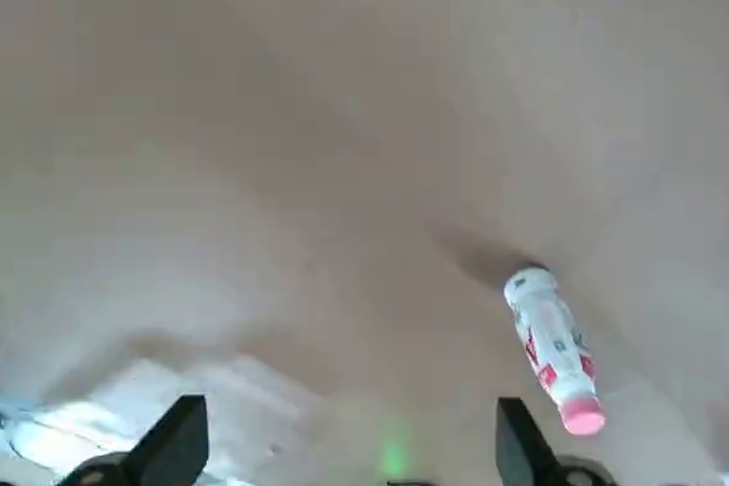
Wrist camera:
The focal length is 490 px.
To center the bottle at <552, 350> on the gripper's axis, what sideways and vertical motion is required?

It's 190 millimeters to the right and 114 millimeters down.

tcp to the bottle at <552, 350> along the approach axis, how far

375 millimeters in the pointing direction.

